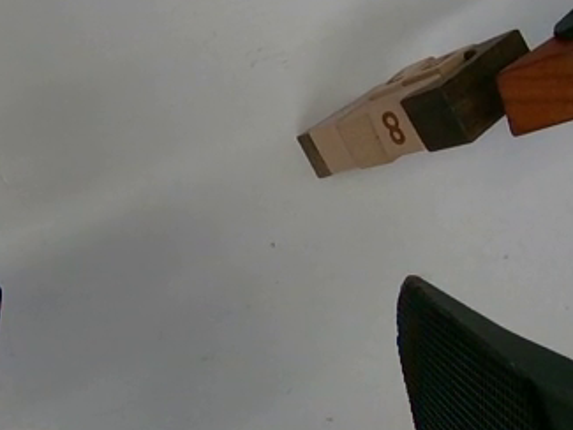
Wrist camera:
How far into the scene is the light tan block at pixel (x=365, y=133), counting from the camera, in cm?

Depth: 37.3 centimetres.

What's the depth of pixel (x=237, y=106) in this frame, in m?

Close to 0.412 metres.

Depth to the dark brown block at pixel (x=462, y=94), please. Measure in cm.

Around 31.5 centimetres.

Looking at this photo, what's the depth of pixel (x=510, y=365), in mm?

The depth is 97 millimetres.

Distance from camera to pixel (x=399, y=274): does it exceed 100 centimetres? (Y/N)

N

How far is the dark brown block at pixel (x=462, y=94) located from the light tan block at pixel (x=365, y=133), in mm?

roughly 69 millimetres

